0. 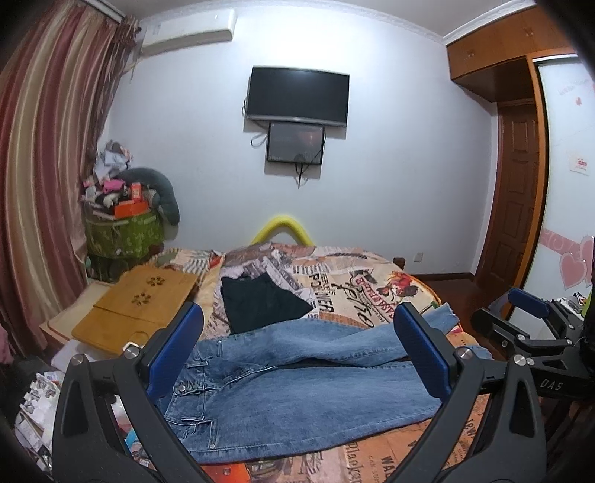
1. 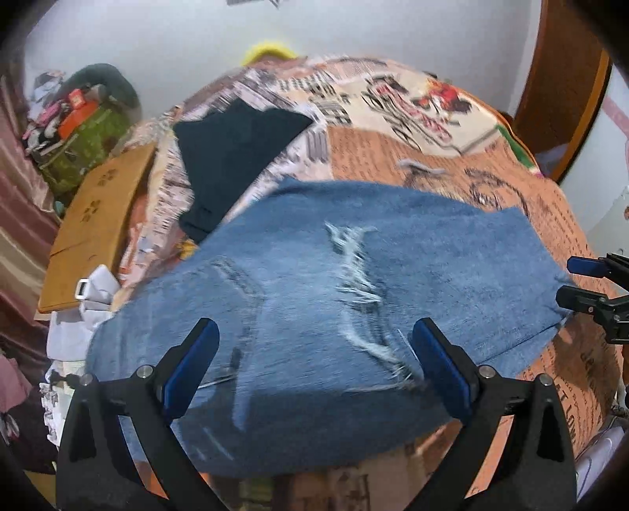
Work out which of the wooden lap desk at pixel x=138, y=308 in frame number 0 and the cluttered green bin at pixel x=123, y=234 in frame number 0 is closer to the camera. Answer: wooden lap desk
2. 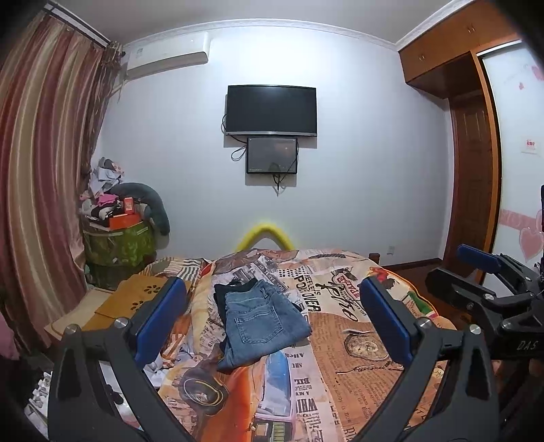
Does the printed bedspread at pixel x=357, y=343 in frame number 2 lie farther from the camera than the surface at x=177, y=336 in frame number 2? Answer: No
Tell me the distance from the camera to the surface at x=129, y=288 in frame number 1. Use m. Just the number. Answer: 0.27
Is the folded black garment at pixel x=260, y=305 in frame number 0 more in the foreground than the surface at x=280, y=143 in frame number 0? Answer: Yes
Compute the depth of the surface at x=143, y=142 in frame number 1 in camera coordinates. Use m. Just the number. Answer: 0.60
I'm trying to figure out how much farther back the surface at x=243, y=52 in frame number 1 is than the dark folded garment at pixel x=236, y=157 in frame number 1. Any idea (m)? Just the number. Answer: 0.59
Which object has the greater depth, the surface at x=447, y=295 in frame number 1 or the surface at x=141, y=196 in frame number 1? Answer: surface at x=141, y=196 in frame number 1
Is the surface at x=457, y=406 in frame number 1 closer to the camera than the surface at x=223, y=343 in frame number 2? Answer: Yes
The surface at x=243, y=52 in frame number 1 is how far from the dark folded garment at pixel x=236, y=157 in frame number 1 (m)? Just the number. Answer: 1.16
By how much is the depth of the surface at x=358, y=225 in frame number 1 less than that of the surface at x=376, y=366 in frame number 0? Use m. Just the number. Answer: 0.20
